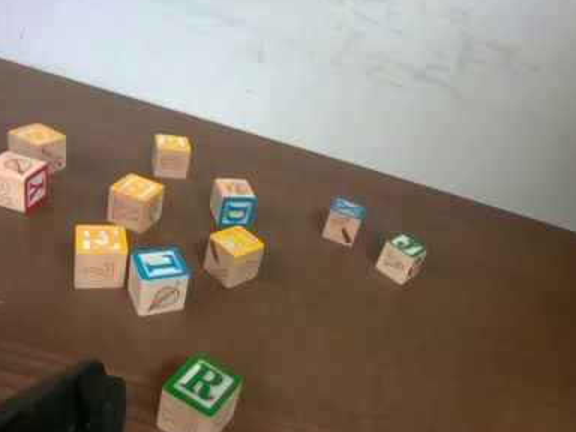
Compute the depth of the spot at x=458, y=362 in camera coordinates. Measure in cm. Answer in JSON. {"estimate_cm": 36.3}
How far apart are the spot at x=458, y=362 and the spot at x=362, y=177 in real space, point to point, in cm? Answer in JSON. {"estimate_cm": 29.1}
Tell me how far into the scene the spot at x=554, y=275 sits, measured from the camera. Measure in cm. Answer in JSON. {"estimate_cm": 52.1}
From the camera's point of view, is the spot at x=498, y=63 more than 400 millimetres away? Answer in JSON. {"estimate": true}
